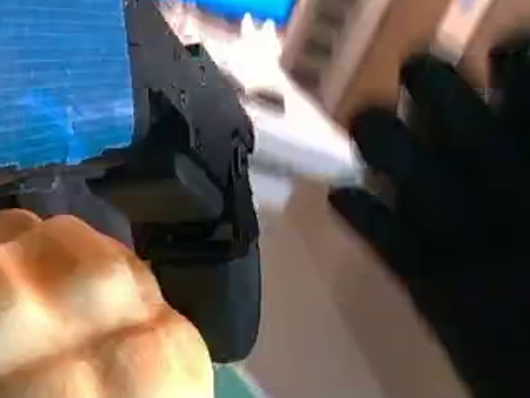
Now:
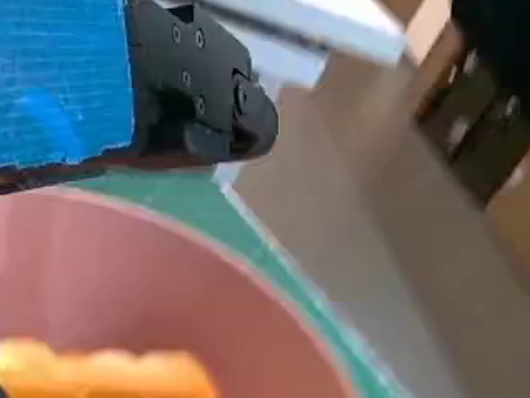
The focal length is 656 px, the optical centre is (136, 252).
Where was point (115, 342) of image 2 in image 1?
out of view
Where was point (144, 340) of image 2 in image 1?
out of view
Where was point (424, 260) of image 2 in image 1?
[401, 369]
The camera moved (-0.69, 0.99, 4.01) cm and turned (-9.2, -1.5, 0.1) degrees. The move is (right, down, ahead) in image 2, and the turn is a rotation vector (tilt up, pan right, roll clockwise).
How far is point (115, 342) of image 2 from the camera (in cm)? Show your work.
In image 1: out of view, so can't triangulate
Depth ~ 31.8 cm
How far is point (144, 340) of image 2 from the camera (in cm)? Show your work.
In image 1: out of view, so can't triangulate
Depth ~ 31.6 cm
